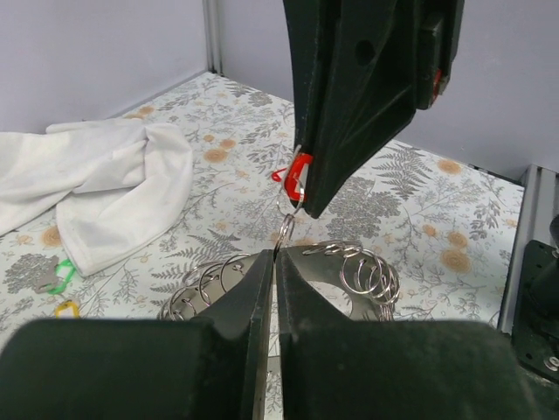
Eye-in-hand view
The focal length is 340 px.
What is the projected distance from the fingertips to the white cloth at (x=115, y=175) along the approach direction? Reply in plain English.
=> 268 millimeters more.
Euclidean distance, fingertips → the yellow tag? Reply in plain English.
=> Something like 332 millimeters.
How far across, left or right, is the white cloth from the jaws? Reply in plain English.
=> Looks like 231 millimeters left.
